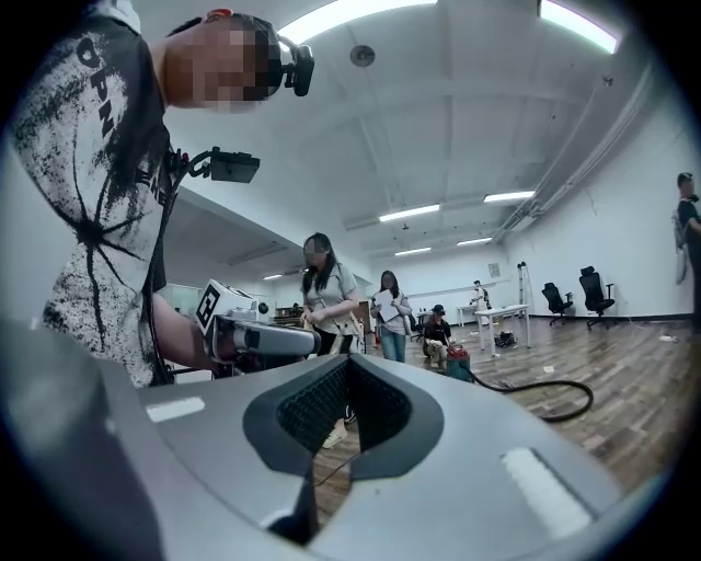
> Which one's nearer, the surface at (431, 187) or the surface at (215, 194)?
Options: the surface at (215, 194) | the surface at (431, 187)
the surface at (215, 194)
> depth from camera for the surface at (207, 197)
Options: 243 cm | 128 cm | 867 cm | 459 cm
128 cm
> Distance from the surface at (308, 173) to the surface at (207, 197)?
Options: 218 cm | 337 cm | 141 cm
218 cm
